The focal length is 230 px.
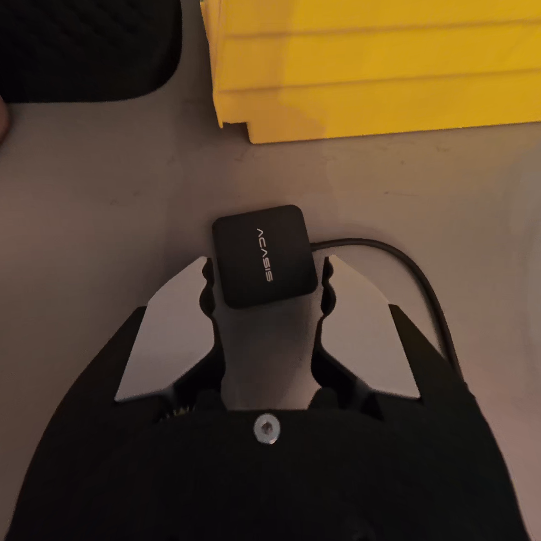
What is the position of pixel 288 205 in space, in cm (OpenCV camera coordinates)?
(1.2, -4.4, 15.5)

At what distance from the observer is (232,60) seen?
10.2 cm

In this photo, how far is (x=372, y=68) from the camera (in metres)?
0.115

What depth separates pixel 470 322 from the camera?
157 millimetres

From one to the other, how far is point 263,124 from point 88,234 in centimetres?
13.9

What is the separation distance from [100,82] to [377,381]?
0.246 meters

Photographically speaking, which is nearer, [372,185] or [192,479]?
[192,479]

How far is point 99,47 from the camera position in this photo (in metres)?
0.160

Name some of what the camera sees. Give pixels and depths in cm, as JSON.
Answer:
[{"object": "small black square switch", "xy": [263, 256], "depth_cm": 14.8}, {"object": "yellow bin", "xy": [366, 67], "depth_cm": 11.3}]

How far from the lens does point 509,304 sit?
15.9 centimetres

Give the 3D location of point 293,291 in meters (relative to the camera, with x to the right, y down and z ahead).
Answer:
(0.015, 0.014, 0.146)

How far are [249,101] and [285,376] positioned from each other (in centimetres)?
16.6

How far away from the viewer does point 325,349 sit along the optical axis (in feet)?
0.238

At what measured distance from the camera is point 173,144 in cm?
16.8

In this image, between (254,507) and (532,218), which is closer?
(254,507)

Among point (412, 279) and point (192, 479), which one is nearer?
point (192, 479)

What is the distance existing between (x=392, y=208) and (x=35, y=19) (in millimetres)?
286

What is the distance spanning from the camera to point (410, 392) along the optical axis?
0.200ft
